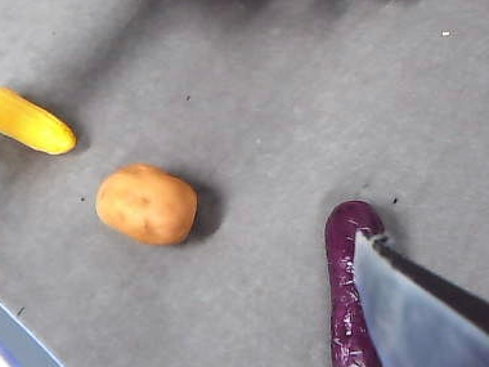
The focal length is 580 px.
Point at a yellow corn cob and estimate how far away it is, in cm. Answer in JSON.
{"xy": [26, 119], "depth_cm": 57.7}
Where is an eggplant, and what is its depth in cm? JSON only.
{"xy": [353, 329], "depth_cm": 37.0}
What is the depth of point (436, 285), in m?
0.107
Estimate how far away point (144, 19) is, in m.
0.630
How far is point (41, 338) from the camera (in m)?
0.492
